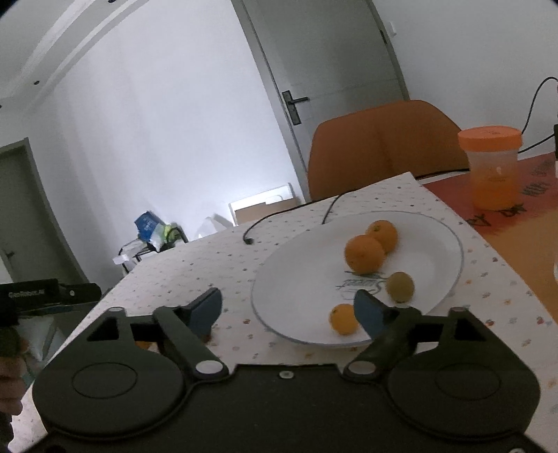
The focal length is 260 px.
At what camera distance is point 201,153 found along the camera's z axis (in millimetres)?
1695

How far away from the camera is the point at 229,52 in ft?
4.571

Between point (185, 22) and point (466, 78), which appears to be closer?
point (466, 78)

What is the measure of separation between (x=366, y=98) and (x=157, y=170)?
61.63 inches

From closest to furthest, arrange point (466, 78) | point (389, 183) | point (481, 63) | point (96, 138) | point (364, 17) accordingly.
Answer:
point (389, 183) → point (481, 63) → point (466, 78) → point (364, 17) → point (96, 138)

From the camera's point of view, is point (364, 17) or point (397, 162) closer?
point (397, 162)

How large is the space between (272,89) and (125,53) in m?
1.302

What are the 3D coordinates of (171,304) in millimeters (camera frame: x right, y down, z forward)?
(-177, 110, 355)

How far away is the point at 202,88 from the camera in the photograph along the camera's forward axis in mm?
1510

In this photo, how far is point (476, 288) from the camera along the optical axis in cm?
18.3

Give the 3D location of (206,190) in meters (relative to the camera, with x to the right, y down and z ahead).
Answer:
(-0.587, -0.295, 1.801)

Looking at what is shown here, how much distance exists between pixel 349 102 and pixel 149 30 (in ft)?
5.309

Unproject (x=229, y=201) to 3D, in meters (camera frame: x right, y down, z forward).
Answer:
(-0.418, -0.212, 1.818)

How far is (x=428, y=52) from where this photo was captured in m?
0.899

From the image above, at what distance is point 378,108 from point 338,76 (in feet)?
3.124

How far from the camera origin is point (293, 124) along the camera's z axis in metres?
1.551

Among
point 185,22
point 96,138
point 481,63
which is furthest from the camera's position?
point 96,138

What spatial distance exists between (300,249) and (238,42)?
1.680 metres

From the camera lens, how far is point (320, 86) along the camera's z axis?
143.3 cm

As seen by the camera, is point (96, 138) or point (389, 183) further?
point (96, 138)

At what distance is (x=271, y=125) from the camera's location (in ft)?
5.207

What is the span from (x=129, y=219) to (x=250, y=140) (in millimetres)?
1275

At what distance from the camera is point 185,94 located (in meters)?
1.532
